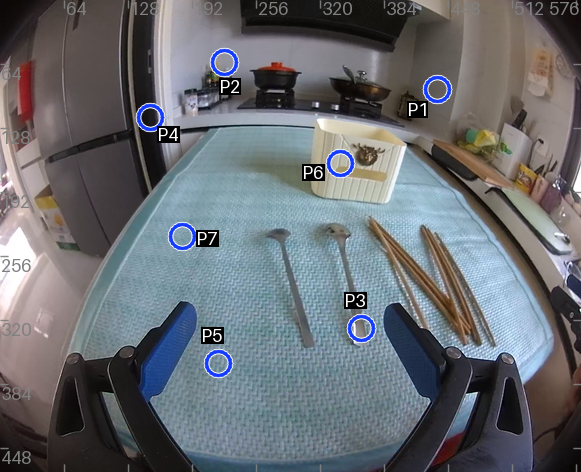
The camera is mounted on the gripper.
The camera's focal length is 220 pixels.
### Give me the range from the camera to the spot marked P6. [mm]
Roughly 355 mm

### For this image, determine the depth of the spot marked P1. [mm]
Roughly 796 mm

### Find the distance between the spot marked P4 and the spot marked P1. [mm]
Roughly 1376 mm

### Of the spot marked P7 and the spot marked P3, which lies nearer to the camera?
The spot marked P3

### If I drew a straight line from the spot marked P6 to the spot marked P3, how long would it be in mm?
Roughly 262 mm

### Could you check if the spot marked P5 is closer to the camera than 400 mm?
Yes

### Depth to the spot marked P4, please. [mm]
Roughly 634 mm

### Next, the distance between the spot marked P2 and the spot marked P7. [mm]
Roughly 1229 mm

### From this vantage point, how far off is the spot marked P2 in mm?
Roughly 979 mm

